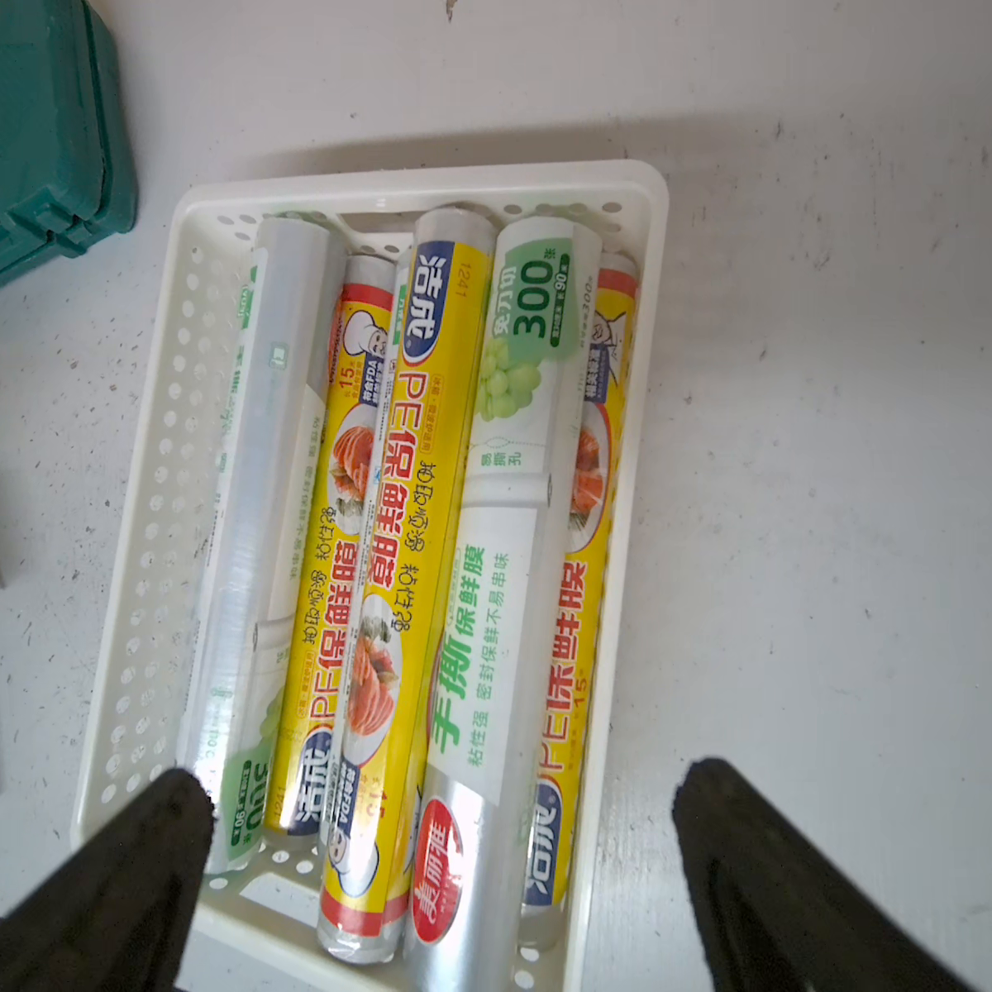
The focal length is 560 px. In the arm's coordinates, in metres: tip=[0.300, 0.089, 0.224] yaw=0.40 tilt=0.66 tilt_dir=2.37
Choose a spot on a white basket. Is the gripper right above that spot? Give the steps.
White basket: pixel (257, 907)
Going straight down, the gripper lands at: (528, 671)
Error right in the image ≈ -0.137 m
Error up in the image ≈ -0.115 m
Image right, in the arm's axes = (cos(yaw), sin(yaw)) = (cos(0.40), sin(0.40)) = (0.921, 0.389)
Image up, in the arm's axes = (-sin(yaw), cos(yaw)) = (-0.389, 0.921)
Move = error right · image right + error up · image up = -0.137 · (0.921, 0.389) + (-0.115) · (-0.389, 0.921) = (-0.081, -0.159) m
New position = tip + move = (0.300, 0.089) + (-0.081, -0.159) = (0.219, -0.070) m
Distance to move = √((-0.081)² + (-0.159)²) = 0.178 m
Lined up (within 0.02 m)? 0.178 ≥ 0.02, so no
